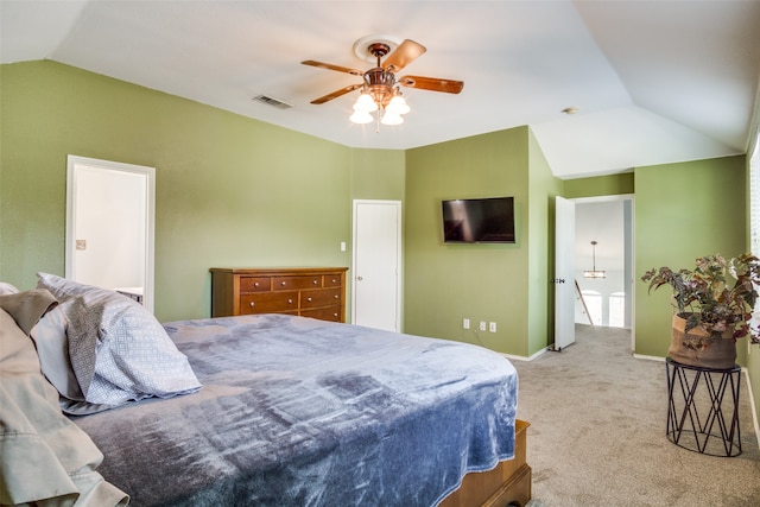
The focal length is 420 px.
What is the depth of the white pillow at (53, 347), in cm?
111.8
